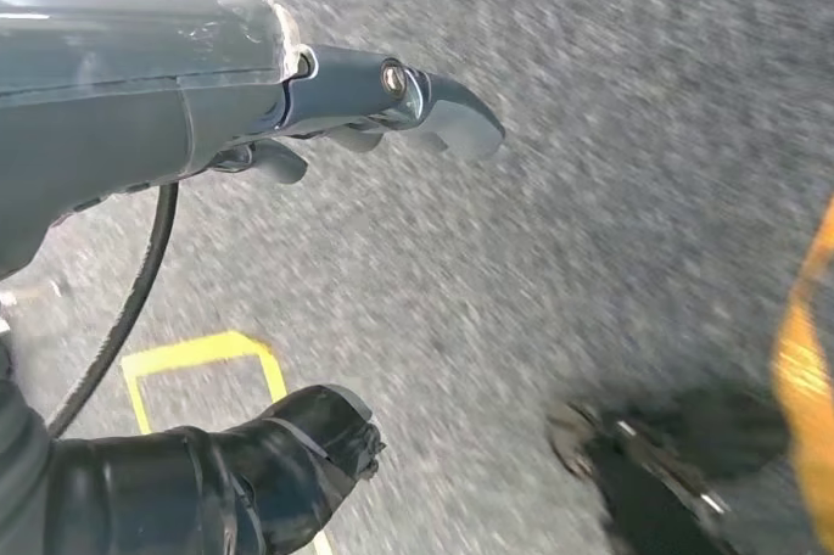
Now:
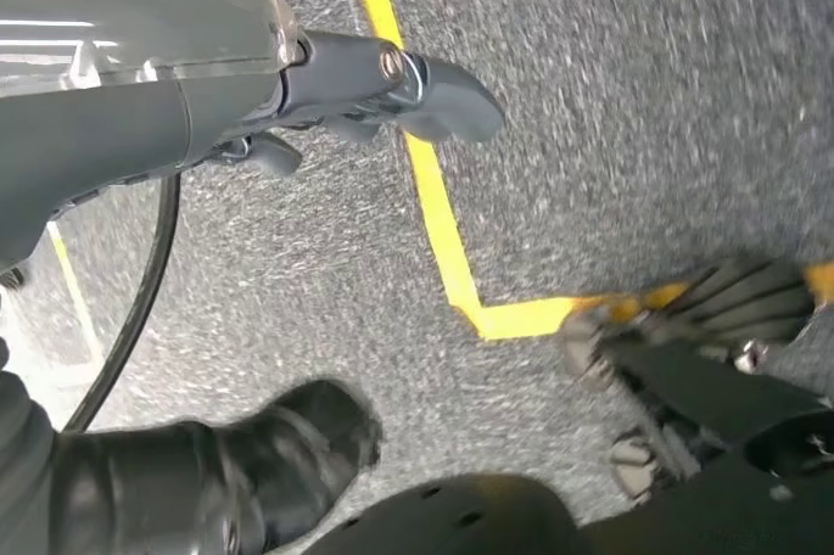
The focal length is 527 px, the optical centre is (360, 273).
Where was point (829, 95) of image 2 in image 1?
out of view
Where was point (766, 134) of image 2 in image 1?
out of view
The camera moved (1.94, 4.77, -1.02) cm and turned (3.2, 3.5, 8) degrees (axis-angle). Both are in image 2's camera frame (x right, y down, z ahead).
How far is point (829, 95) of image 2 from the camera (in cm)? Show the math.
Match in image 1: out of view, so can't triangulate
Depth ≈ 28.1 cm
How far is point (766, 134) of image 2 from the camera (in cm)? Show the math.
Match in image 1: out of view, so can't triangulate
Depth ≈ 29.5 cm
